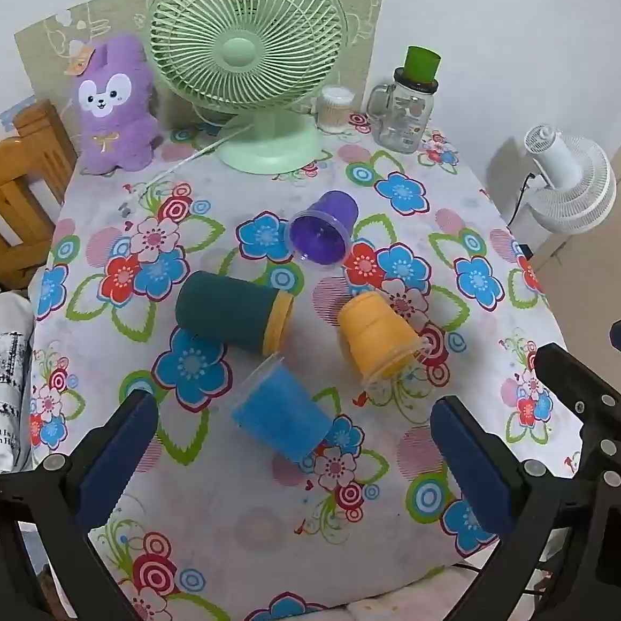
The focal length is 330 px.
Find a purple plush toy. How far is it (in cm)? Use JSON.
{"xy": [115, 86], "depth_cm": 34.7}
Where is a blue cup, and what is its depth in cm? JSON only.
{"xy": [278, 412], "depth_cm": 24.9}
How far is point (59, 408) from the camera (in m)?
0.287
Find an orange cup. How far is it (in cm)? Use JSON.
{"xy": [382, 342], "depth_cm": 27.9}
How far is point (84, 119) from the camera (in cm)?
36.8
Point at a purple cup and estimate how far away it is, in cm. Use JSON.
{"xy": [320, 231], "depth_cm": 37.9}
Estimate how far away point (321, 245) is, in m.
0.382
